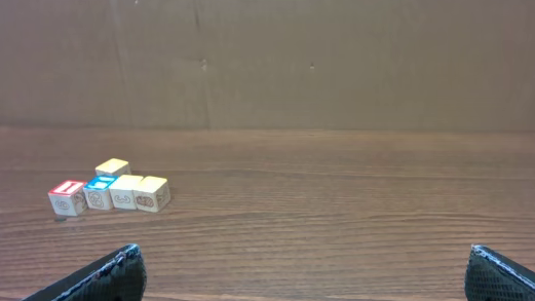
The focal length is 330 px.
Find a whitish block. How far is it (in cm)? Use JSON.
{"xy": [67, 195], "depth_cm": 38.6}
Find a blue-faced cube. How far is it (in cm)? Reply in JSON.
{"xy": [97, 188], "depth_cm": 39.8}
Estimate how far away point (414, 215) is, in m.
0.406
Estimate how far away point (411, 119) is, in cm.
63.8
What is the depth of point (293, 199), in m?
0.435
